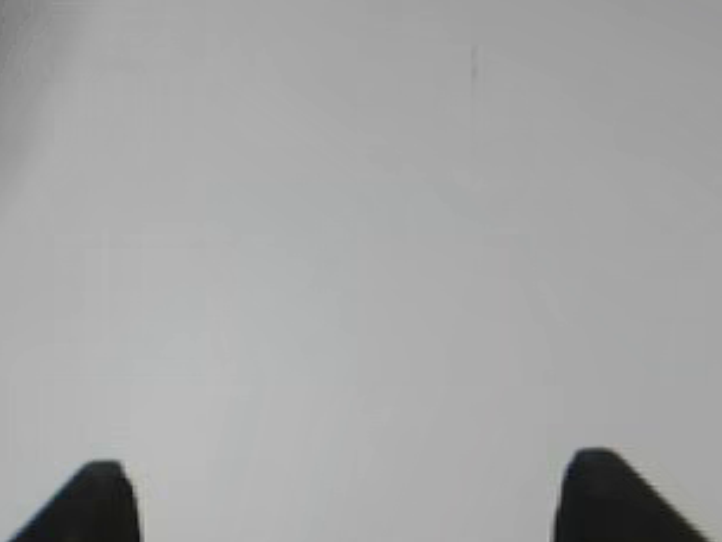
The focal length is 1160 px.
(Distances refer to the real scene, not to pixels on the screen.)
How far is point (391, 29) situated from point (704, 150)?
117 millimetres

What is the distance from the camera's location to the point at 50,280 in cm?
37.9

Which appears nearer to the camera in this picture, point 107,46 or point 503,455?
point 503,455

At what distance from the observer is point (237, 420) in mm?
356

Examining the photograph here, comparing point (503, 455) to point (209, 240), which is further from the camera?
point (209, 240)

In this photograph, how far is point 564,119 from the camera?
0.400 metres

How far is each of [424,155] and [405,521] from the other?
0.127 metres

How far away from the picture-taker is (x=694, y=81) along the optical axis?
0.405 metres

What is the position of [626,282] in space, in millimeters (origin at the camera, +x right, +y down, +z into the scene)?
(85, 4, 372)

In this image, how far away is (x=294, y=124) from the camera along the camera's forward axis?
403 mm

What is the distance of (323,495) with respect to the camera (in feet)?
1.131

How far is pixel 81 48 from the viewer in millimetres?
420

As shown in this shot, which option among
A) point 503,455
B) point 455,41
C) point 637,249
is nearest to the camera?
point 503,455

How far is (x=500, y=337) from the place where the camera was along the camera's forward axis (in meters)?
0.365

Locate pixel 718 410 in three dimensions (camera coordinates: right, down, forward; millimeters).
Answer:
(108, 42, 352)

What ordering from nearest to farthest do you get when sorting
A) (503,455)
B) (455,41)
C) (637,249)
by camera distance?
(503,455) < (637,249) < (455,41)

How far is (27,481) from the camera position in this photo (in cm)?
35.0

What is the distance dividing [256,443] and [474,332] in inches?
3.02

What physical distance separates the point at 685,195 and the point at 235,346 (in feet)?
0.512

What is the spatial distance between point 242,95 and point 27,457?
144 millimetres

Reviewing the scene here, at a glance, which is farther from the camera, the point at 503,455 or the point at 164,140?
the point at 164,140

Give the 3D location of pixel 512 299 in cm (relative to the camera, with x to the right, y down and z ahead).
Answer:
(4.8, 0.9, 37.1)

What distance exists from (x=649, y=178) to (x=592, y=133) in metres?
0.025
